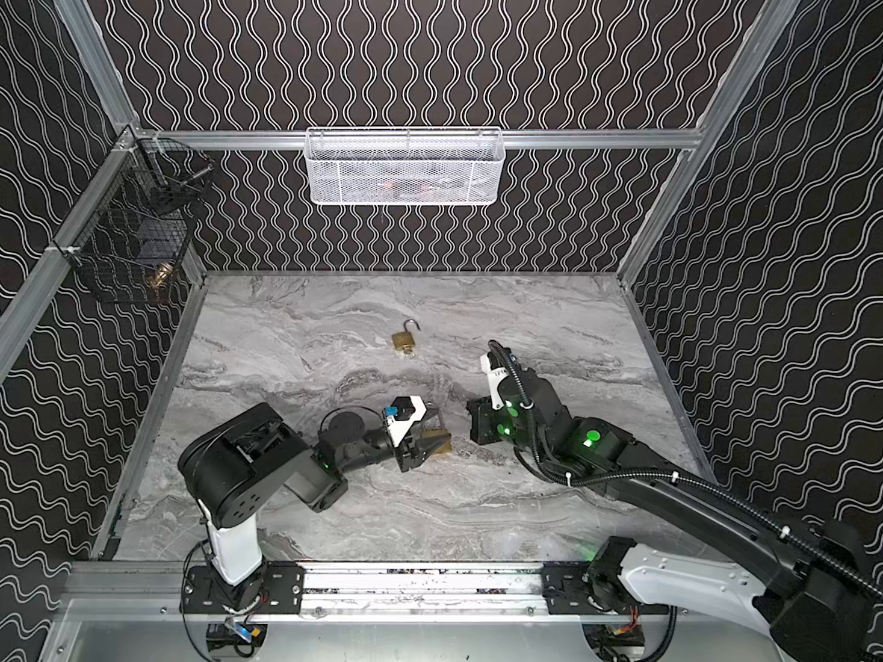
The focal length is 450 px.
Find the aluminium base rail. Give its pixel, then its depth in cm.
(336, 597), 75.9 cm
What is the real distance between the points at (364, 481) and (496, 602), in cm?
30.6
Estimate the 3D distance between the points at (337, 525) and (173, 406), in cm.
44.8
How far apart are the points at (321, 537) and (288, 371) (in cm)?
37.2
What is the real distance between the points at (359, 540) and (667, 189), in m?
1.025
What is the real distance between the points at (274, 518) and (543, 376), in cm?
65.0
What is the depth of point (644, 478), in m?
0.506
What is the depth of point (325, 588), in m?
0.771
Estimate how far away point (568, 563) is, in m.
0.786
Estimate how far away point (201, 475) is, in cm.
48.7
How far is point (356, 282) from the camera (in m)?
1.212
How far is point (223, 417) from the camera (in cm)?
96.0
